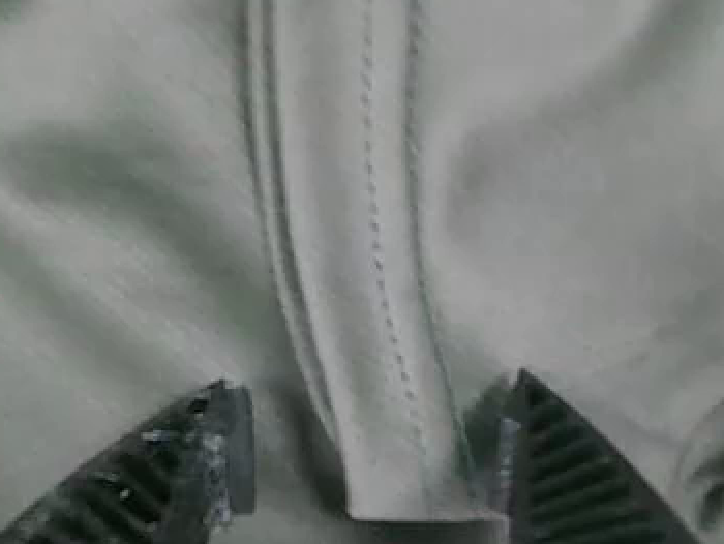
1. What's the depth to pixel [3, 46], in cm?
12.6 cm
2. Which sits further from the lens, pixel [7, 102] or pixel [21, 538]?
pixel [7, 102]
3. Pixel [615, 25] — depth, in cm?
13.0 cm
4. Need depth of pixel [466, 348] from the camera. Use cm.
14.1 cm
